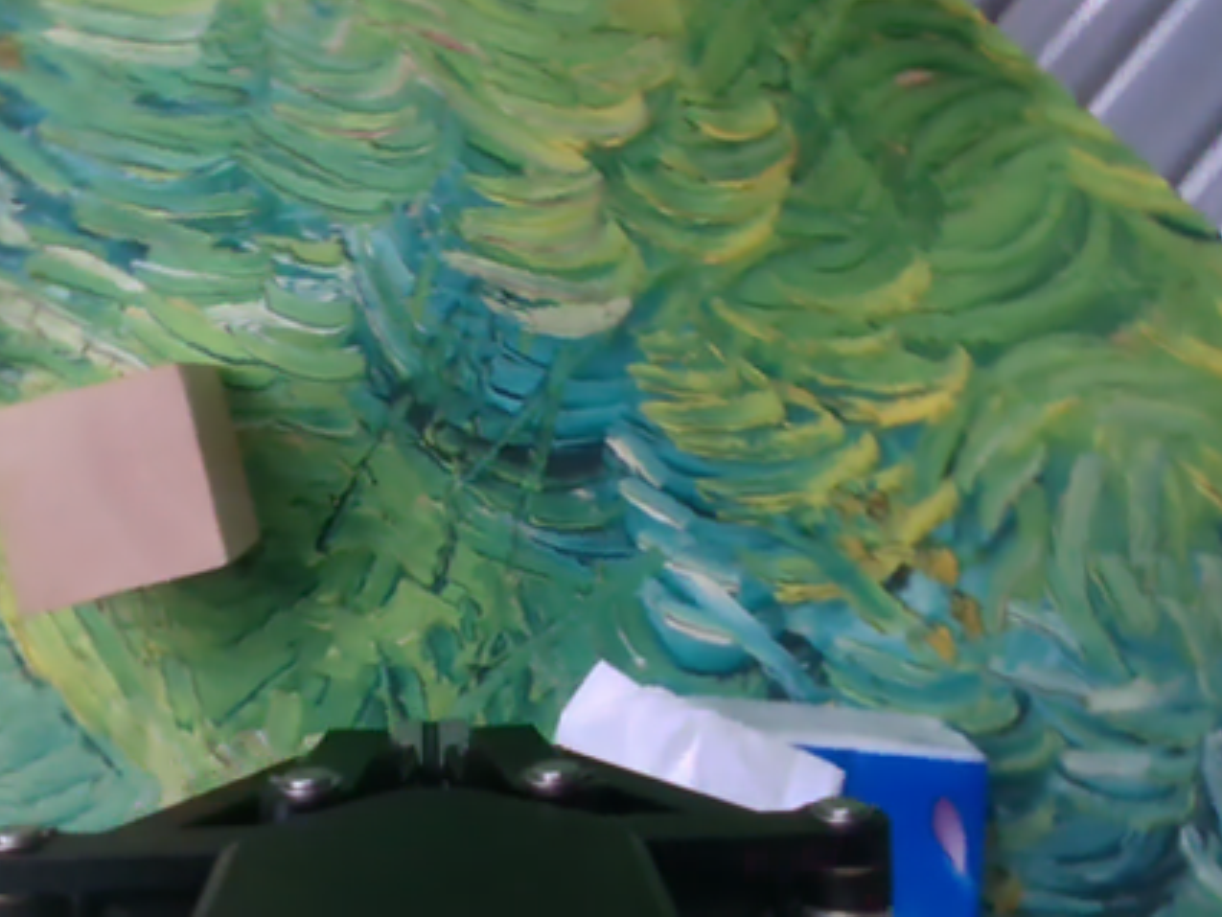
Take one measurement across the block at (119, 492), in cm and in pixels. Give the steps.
True size ~ 5.7 cm
Edge pixels: (92, 387), (143, 585)
Apparent size = sqrt((143 - 92)**2 + (585 - 387)**2) = 204 px
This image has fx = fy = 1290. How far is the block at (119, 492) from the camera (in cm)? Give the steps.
Distance = focal length * true size / apparent size = 1290 * 5.7 / 204 = 36.0 cm
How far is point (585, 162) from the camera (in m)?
0.420
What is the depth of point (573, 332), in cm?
42.0
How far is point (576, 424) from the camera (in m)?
0.420
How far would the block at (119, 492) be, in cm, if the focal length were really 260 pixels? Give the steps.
Distance = focal length * true size / apparent size = 260 * 5.7 / 204 = 7.3 cm
